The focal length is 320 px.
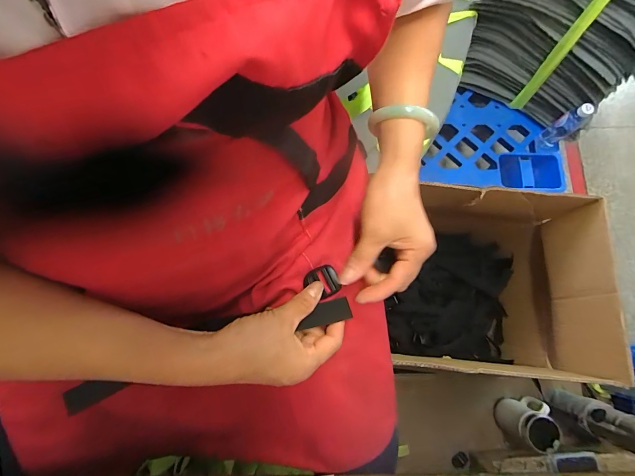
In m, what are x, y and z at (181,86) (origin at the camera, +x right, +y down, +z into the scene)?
(-0.061, -0.068, 0.143)

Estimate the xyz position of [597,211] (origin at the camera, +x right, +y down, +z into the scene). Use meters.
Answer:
(0.536, -0.050, 0.610)

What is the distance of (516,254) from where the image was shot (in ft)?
2.84

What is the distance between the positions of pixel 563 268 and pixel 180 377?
762 mm

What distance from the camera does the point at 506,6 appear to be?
84.6 centimetres

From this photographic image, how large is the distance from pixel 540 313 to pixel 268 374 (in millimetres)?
746

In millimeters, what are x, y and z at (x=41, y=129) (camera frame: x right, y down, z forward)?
(-129, -51, 148)

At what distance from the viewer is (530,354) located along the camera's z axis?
2.517 feet

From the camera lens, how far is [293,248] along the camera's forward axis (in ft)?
1.04

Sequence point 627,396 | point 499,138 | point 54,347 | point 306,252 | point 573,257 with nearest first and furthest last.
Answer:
point 54,347
point 306,252
point 573,257
point 627,396
point 499,138

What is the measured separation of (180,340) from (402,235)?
21.2 centimetres

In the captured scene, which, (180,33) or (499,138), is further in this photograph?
(499,138)

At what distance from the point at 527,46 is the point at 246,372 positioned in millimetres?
1102

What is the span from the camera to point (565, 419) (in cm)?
83.4

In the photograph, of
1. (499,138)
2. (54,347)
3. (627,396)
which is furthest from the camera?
(499,138)

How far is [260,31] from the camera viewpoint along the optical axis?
0.468ft

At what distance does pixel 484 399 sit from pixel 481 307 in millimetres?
234

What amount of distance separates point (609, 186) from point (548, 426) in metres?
0.92

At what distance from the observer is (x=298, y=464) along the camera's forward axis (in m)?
0.39

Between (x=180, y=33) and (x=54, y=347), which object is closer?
(x=180, y=33)

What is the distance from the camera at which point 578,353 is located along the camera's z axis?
0.61m

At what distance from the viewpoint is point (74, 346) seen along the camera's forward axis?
0.807 feet

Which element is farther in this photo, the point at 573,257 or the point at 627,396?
the point at 627,396
